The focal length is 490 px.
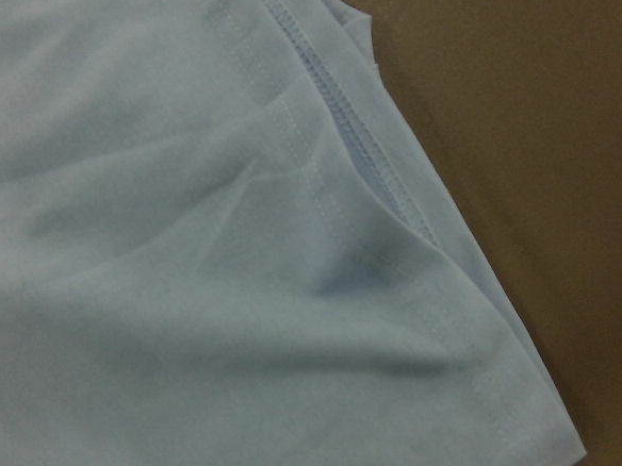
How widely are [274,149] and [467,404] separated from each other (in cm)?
10.7

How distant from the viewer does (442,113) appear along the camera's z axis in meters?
0.17

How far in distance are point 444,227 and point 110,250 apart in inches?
4.55

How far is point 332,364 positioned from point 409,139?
0.263 ft

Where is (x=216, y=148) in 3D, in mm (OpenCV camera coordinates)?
(-33, -30, 175)

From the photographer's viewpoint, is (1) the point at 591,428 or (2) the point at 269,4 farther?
(2) the point at 269,4

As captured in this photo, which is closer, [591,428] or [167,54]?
[591,428]

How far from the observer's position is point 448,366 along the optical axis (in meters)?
0.16

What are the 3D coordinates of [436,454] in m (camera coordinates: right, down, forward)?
(0.040, 0.072, 0.158)

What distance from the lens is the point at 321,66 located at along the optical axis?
17.3cm

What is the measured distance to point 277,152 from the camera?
0.17 m

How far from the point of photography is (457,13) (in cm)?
17.5

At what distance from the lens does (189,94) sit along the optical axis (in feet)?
0.58

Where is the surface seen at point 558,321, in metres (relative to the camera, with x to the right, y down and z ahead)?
(0.082, 0.030, 0.161)

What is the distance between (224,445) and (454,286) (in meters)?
0.09

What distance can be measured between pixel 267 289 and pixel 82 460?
0.278 ft

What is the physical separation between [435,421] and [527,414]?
0.097 ft

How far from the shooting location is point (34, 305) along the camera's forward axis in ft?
0.57

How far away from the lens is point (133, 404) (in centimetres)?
16.8

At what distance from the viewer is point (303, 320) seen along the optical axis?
166 mm
